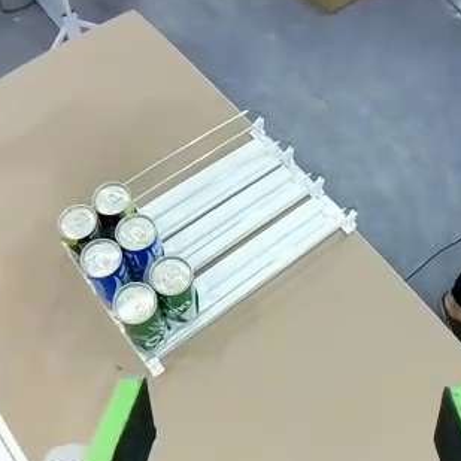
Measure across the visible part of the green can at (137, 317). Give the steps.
True size ≈ 4.6 cm
Edge pixels: (124, 327), (157, 305)
Size in the image = √((157 − 124)² + (327 − 305)²) = 40 px
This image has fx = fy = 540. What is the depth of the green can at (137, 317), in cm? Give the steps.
Depth = focal length × true size / size in the image = 540 × 4.6 / 40 = 62.1 cm
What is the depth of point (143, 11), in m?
2.266
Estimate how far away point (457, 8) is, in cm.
250.7
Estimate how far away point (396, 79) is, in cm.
221.1
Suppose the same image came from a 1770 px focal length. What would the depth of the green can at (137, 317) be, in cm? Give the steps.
Depth = focal length × true size / size in the image = 1770 × 4.6 / 40 = 203.5 cm
